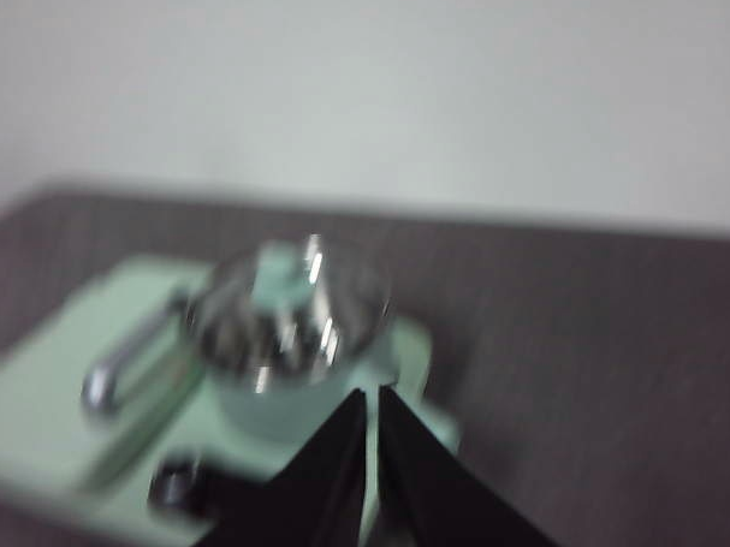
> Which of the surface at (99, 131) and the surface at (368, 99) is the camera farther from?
the surface at (99, 131)
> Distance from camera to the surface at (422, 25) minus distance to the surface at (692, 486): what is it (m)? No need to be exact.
0.24m
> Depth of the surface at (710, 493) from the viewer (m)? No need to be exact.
0.42m
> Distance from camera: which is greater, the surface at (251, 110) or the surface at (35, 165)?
the surface at (35, 165)
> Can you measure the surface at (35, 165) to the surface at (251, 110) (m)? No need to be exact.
0.49m
